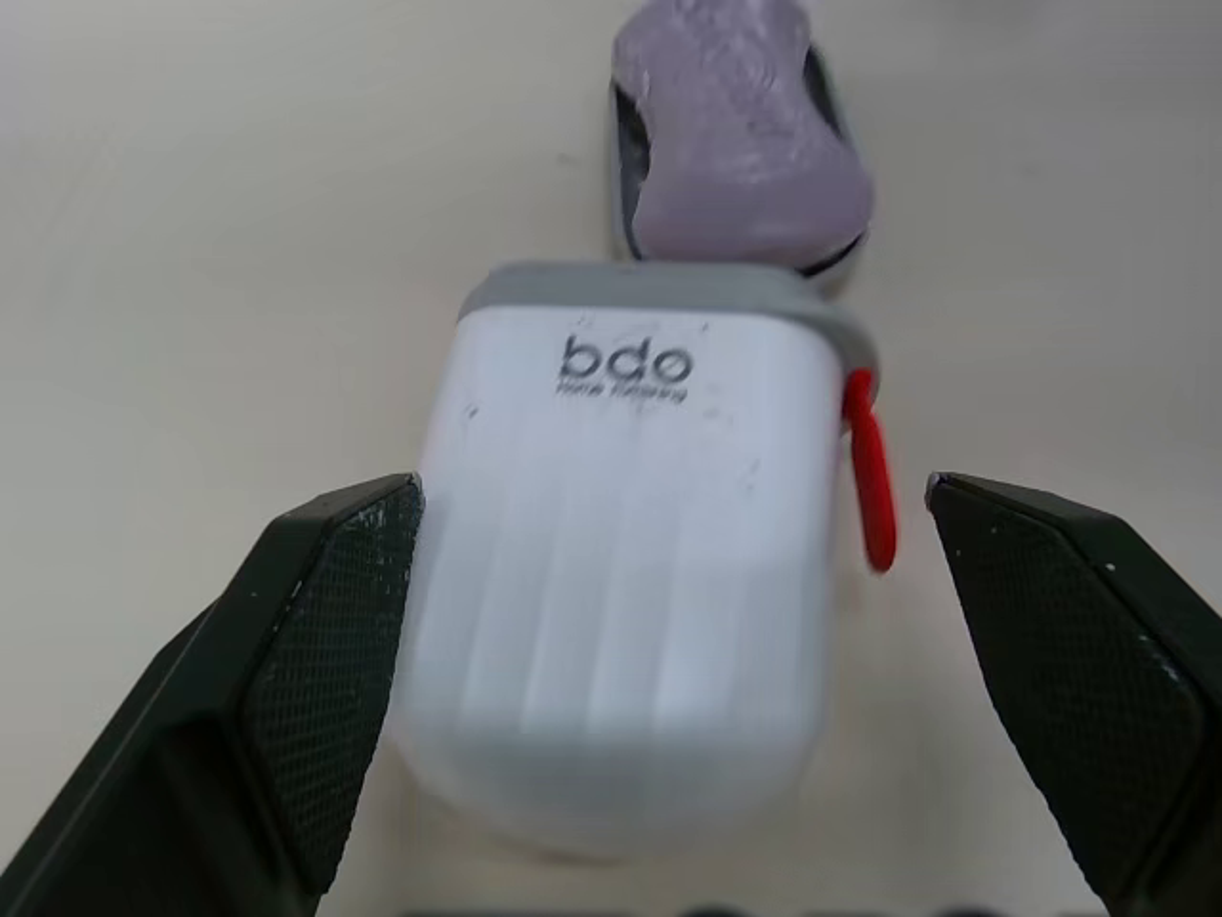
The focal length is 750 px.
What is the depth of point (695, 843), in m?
0.08
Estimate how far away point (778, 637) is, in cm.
8.3
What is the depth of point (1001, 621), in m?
0.09
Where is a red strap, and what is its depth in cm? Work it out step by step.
Position in the image: (871, 478)
Opposite edges: (854, 372), (887, 570)
Size in the image = sqrt((887 - 854)^2 + (570 - 372)^2) = 201 px
Physical size ≈ 2.9 cm
Distance = focal length * physical size / size in the image = 750 * 2.9 / 201 = 10.8 cm
